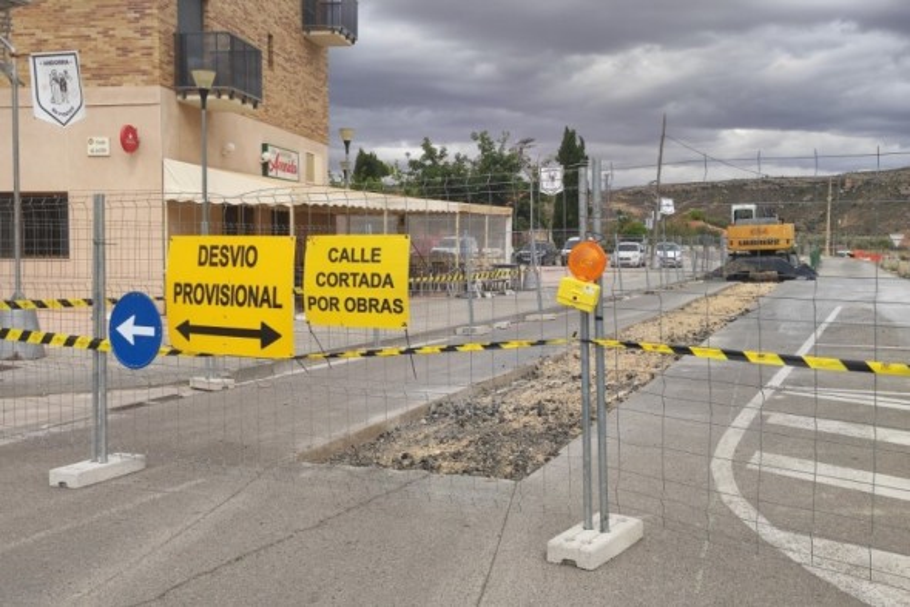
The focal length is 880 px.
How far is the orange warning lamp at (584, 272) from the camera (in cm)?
462.5
